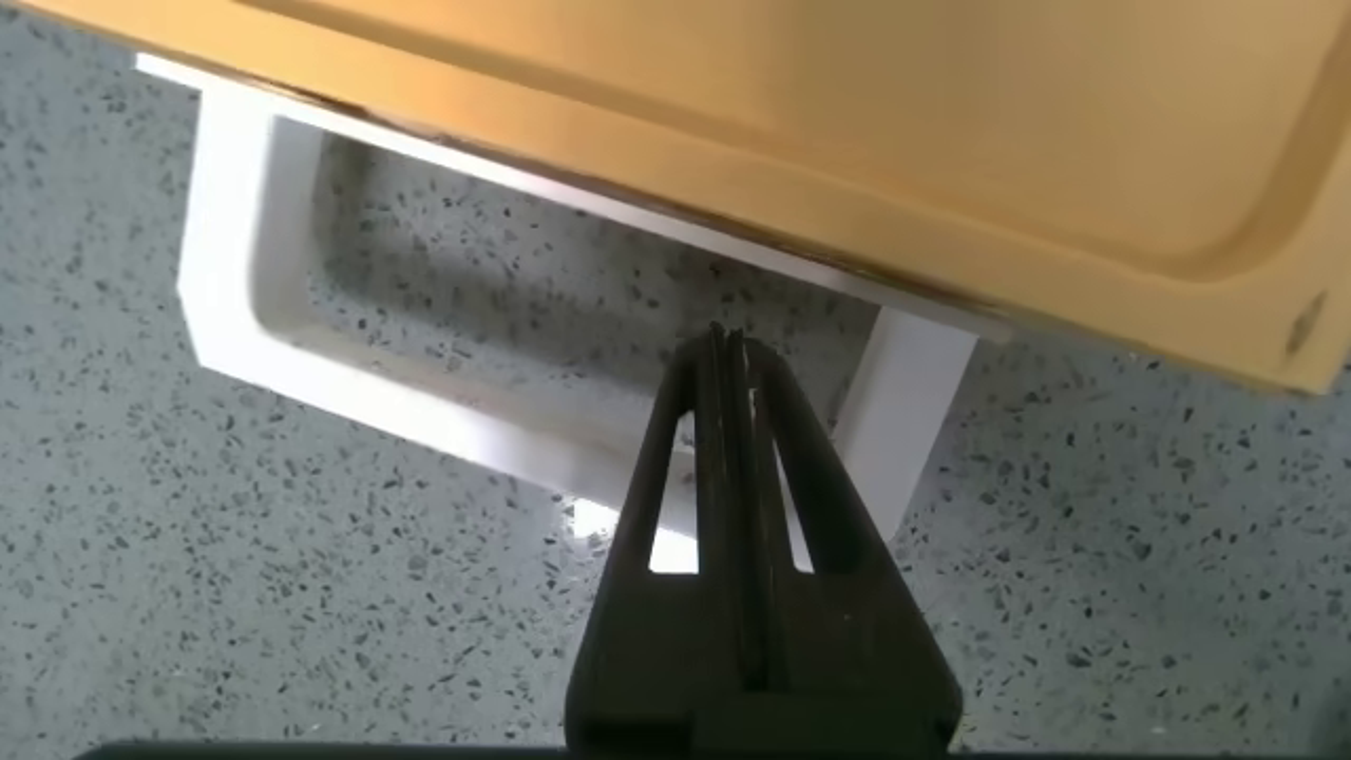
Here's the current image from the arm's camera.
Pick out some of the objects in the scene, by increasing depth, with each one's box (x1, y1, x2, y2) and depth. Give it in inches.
- orange plastic tray: [30, 0, 1351, 391], 3.1 in
- white plastic frame: [137, 55, 1007, 536], 5.2 in

